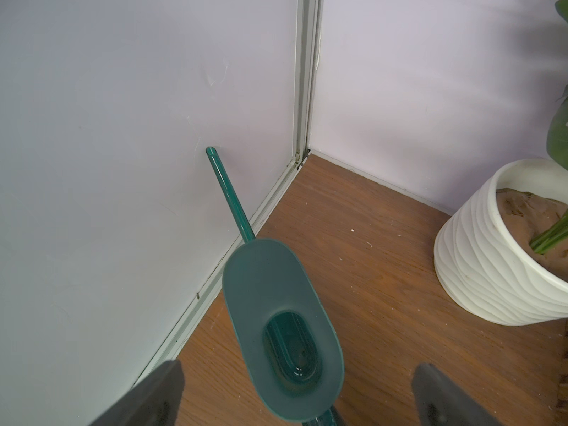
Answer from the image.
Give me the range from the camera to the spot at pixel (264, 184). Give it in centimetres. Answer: about 50.9 cm
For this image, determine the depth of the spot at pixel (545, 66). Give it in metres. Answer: about 0.305 m
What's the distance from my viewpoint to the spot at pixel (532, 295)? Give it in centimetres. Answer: about 27.0 cm
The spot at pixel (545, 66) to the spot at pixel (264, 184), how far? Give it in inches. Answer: about 17.5 in
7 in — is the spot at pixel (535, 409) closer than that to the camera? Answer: nope
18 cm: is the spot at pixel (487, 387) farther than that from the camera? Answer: yep
